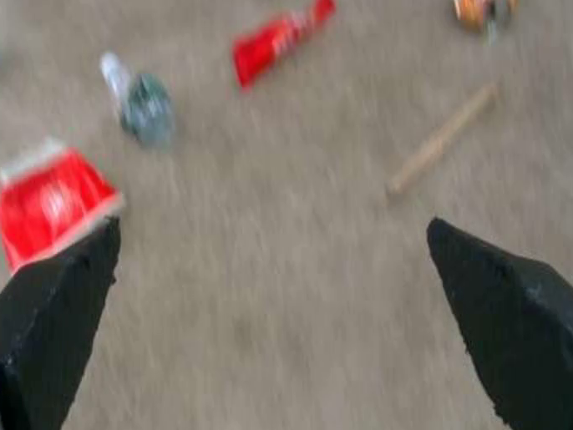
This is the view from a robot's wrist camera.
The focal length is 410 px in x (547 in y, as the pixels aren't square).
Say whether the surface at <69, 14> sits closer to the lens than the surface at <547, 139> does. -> No.
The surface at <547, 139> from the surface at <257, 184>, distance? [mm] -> 411mm.
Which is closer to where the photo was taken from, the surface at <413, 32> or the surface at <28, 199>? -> The surface at <28, 199>.
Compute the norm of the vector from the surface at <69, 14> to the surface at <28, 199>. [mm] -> 393mm.
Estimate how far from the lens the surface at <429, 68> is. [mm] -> 673mm.
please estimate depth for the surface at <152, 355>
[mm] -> 444mm.
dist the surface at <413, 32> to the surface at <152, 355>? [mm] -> 576mm.
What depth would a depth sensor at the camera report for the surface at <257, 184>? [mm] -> 560mm.
